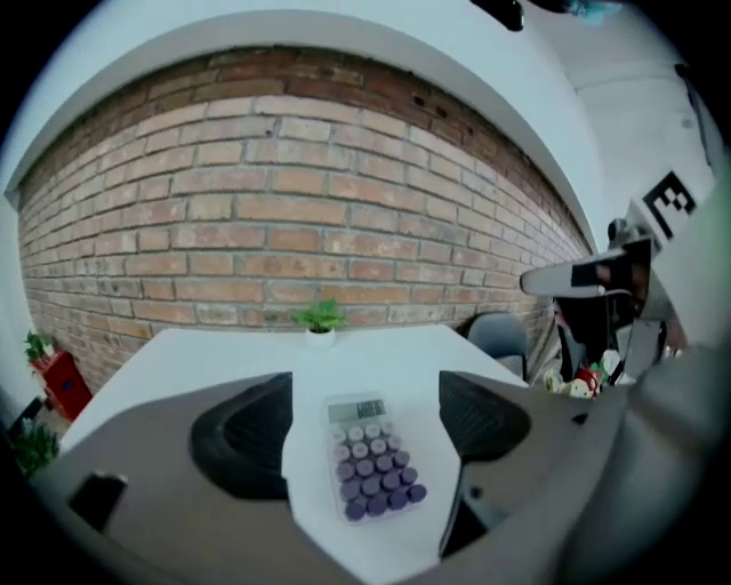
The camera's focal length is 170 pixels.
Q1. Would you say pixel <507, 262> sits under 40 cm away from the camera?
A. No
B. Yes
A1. A

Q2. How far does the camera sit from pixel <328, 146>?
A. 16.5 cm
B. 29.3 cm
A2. B

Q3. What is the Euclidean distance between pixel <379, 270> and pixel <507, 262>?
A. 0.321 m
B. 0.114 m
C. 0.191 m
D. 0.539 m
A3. D

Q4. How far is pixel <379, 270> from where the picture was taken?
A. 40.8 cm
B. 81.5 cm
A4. A

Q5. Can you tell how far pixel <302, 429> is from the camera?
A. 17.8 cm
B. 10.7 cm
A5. A

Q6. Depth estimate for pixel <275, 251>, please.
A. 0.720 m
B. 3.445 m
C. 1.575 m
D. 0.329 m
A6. D

